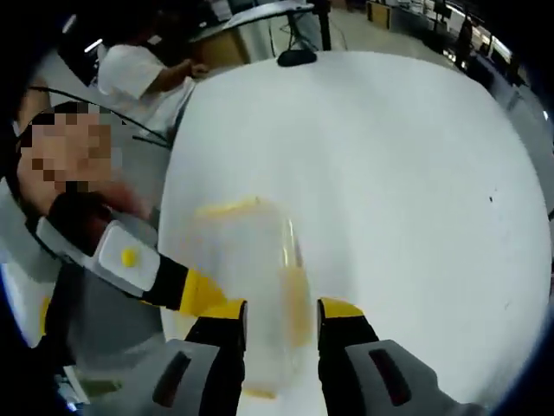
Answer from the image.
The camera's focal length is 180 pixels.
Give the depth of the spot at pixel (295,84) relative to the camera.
0.309 meters

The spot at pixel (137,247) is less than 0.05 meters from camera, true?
no

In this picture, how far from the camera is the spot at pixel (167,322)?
0.207 meters

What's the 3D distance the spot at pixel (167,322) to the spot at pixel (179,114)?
0.732 meters

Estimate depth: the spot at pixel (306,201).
0.224 meters

